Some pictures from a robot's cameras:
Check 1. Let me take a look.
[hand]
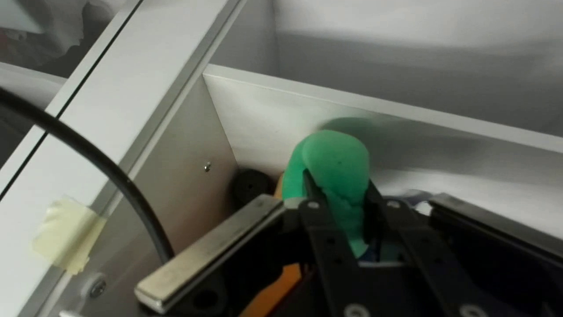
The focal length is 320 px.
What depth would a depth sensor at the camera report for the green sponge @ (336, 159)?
0.159 metres.
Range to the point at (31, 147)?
0.162 metres.
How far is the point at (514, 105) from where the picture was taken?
0.259 metres.
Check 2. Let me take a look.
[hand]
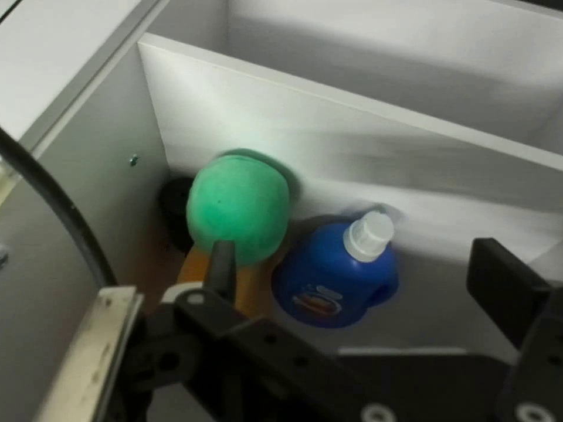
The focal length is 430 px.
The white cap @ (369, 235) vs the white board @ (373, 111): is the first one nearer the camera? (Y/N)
N.
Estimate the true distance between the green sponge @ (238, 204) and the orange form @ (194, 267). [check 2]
0.067 metres.
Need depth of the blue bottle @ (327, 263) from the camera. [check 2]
0.271 metres.
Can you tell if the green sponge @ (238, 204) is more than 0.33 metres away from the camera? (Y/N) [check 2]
N.
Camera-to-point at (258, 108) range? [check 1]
0.202 metres.
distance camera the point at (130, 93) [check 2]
0.230 metres.
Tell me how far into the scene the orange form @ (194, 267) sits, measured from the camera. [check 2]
0.278 metres.
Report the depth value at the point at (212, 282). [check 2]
0.126 metres.
